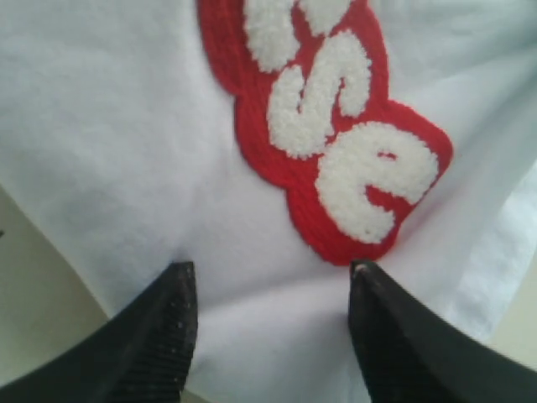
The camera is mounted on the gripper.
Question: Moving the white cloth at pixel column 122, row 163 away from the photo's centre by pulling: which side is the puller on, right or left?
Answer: left

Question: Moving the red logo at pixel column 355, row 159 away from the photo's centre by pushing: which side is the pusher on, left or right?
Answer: left

